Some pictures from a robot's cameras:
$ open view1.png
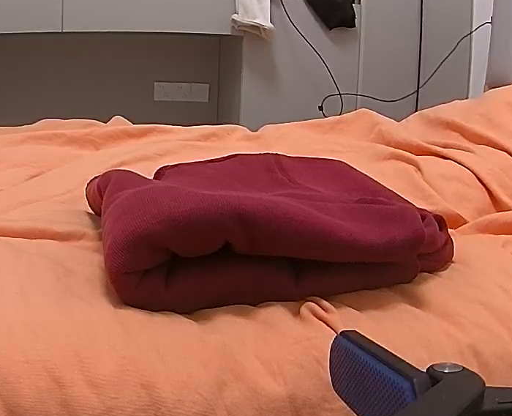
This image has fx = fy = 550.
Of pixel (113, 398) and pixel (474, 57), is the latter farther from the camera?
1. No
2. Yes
2
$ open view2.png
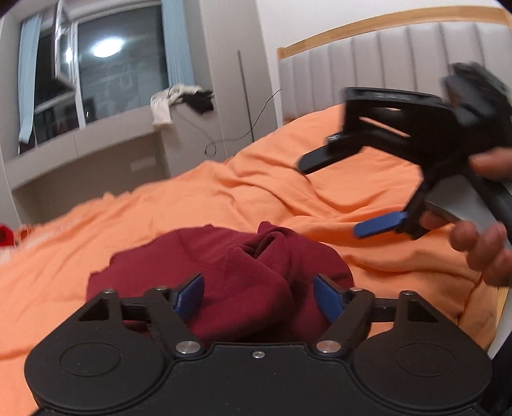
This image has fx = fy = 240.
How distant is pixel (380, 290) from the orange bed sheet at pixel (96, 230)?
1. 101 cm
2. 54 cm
2
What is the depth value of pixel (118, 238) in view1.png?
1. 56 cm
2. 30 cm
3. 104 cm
2
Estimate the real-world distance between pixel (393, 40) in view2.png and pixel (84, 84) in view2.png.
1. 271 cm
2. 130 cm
1
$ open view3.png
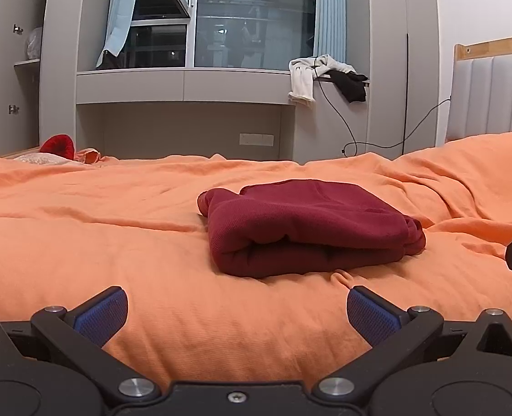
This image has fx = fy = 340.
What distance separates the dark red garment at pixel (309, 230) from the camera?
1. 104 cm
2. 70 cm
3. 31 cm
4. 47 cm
3
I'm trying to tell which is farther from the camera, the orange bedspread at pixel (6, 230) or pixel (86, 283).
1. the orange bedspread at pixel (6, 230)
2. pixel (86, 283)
1
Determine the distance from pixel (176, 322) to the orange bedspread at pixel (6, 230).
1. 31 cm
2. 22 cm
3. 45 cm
2
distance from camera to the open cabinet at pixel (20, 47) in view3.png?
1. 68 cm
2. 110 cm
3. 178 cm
3
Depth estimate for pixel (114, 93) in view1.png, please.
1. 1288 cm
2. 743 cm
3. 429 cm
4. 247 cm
4
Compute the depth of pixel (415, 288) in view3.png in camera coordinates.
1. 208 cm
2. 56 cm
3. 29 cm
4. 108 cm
3
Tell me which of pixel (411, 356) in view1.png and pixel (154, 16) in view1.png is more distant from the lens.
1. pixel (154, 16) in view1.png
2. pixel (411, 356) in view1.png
1
